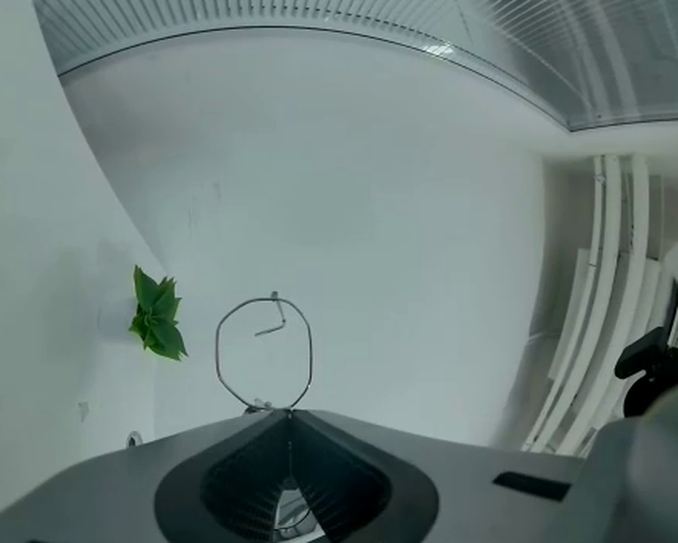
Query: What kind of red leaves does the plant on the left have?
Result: Its leaves are green, not red.
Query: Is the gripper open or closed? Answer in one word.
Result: Closed
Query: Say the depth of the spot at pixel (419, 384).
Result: 0.716 m.
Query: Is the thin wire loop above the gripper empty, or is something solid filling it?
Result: The wire loop is open in the middle, with only the pale surface showing through.
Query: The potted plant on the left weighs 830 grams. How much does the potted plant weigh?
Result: 830 grams
